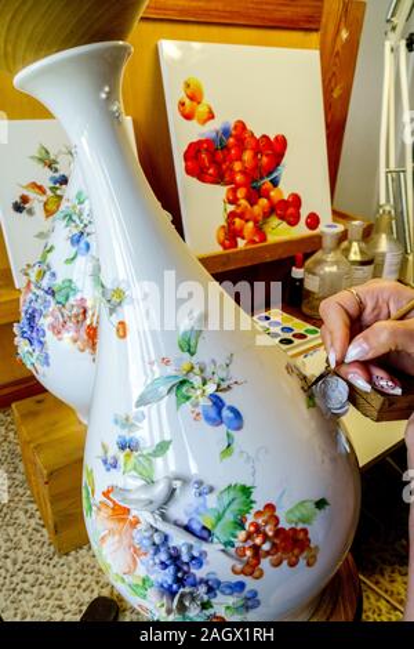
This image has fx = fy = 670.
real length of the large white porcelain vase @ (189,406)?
63 cm
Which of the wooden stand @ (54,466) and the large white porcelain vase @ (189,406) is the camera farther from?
The wooden stand
